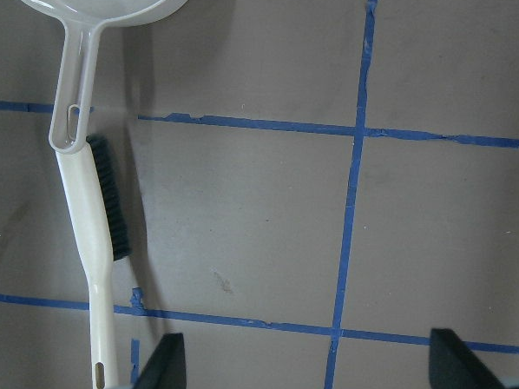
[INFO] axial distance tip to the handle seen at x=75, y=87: 24.0 cm
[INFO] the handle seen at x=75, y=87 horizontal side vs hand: left
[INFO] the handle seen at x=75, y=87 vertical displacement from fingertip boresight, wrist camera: up by 13.5 cm
